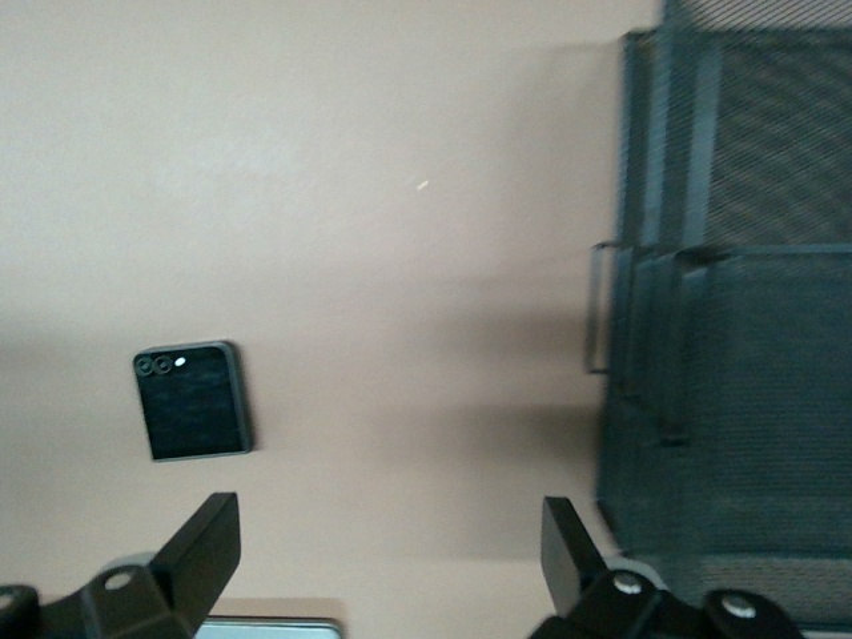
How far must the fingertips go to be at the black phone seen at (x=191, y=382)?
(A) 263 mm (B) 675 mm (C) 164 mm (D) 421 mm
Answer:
A
